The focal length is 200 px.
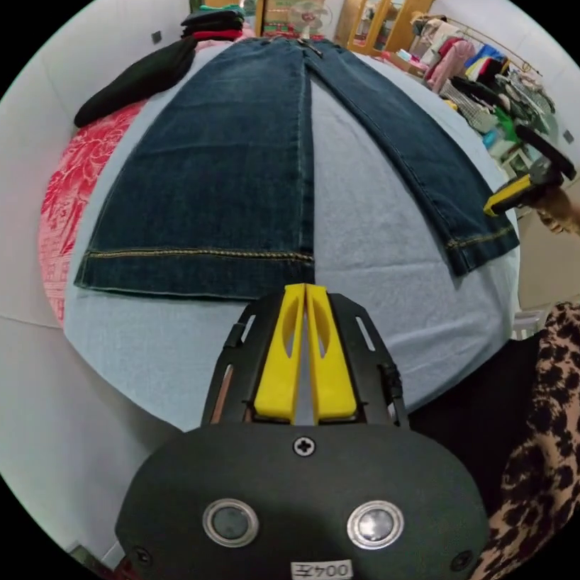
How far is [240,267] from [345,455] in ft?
0.749

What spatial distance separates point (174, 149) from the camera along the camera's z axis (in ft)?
0.898

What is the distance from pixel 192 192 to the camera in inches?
10.11

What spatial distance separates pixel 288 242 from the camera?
260 mm

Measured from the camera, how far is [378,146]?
0.334 m

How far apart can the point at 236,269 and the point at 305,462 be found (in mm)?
226

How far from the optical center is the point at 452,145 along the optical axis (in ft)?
1.248

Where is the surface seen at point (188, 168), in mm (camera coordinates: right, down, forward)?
(-168, -195, 267)

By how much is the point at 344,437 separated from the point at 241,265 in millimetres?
224

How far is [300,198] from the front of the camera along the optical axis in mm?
276

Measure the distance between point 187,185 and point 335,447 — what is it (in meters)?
0.340

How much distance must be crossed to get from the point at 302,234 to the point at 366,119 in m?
0.359

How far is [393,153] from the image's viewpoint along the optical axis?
12.74 inches

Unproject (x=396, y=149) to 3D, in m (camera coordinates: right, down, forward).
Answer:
(0.223, -0.302, 0.328)

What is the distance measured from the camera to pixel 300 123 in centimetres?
31.3

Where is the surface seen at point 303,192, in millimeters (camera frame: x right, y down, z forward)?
(19, -146, 279)

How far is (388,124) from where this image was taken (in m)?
0.350
